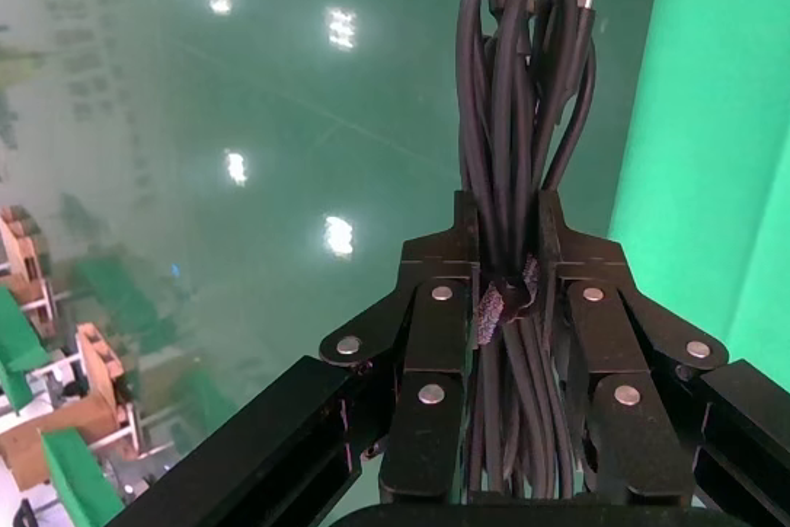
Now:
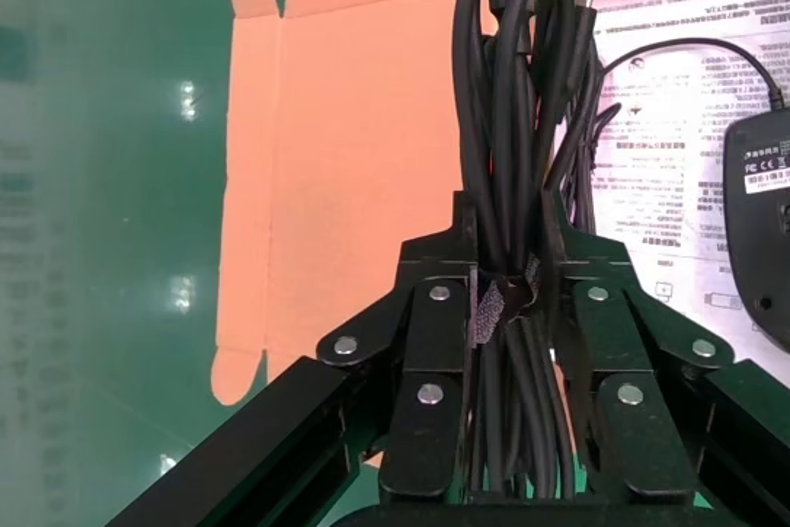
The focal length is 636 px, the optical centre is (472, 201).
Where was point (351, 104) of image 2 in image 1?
out of view
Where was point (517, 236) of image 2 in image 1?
moved
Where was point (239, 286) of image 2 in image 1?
out of view
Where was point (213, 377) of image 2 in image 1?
out of view
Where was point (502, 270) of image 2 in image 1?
moved
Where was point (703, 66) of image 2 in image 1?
out of view
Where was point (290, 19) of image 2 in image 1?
out of view
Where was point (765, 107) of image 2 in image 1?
out of view
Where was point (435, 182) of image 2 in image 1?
out of view
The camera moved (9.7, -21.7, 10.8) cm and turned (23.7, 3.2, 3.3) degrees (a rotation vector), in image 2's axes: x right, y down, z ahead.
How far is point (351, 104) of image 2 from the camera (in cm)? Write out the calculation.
Match in image 1: out of view, so can't triangulate
Estimated depth ≈ 40.1 cm
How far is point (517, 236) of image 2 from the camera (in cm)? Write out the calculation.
Match in image 1: it moved, so can't triangulate
Estimated depth ≈ 15.6 cm
